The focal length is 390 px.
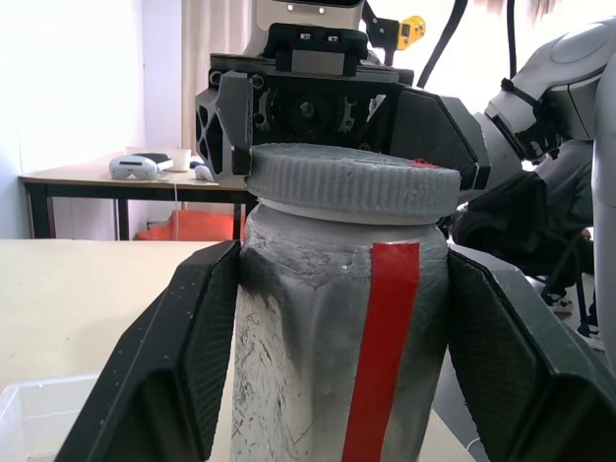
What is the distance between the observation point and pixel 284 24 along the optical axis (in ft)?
0.494

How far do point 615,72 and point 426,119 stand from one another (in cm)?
22.5

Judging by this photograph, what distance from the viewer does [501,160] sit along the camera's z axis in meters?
0.309

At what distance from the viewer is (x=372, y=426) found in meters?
0.086

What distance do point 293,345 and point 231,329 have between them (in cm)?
2.1

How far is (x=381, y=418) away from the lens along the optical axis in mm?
86

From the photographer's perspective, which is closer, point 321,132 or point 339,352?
point 339,352

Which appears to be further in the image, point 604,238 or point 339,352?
point 604,238

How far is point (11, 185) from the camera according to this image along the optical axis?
0.955m

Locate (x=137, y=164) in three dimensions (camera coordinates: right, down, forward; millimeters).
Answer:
(-444, -174, 1002)

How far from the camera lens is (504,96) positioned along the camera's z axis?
0.310 metres

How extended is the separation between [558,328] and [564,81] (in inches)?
11.36

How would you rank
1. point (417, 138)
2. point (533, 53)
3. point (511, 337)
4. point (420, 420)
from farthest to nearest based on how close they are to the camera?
1. point (533, 53)
2. point (417, 138)
3. point (420, 420)
4. point (511, 337)

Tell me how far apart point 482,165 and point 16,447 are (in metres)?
0.276

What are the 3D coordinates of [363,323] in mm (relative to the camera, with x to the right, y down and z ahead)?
(11, 19, 78)

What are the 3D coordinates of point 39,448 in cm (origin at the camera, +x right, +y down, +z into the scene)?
(-15.2, 12.3, 21.7)

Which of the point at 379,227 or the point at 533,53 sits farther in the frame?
the point at 533,53

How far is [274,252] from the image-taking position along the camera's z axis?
0.272ft

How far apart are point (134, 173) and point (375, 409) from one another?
1.049 meters

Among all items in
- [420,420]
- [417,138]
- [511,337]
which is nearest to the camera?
[511,337]

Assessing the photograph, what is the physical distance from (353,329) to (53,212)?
3.803 ft

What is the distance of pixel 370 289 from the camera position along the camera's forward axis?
0.076 meters

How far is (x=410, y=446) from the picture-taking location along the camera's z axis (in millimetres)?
93
